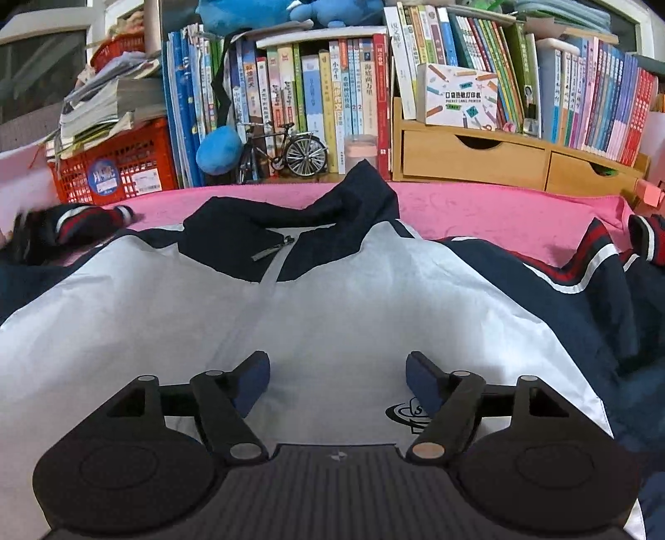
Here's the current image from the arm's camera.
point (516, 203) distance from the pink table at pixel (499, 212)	5.3 centimeters
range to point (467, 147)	38.4 centimeters
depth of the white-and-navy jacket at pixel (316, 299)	16.8 centimeters
